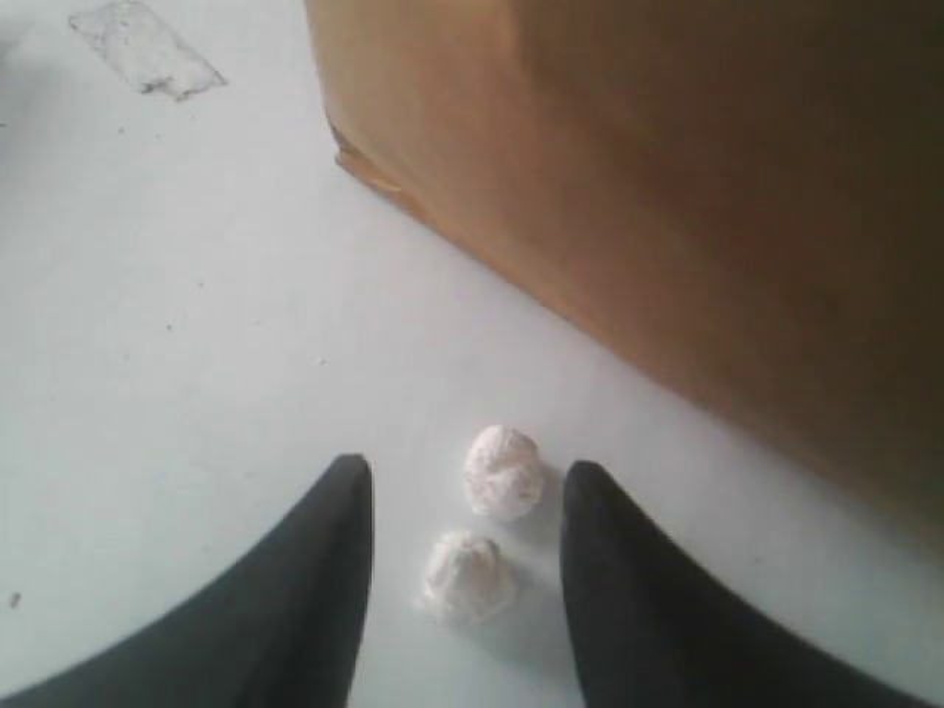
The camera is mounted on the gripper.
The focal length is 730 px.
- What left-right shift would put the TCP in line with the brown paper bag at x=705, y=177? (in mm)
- The lateral offset of the brown paper bag at x=705, y=177 from the gripper fingertips is 31 mm right.
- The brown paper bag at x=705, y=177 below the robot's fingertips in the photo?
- No.
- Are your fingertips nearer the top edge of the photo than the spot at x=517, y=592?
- Yes.
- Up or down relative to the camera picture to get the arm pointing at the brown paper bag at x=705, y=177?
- For the fingers to point right at the brown paper bag at x=705, y=177, the wrist-cam view says move up.
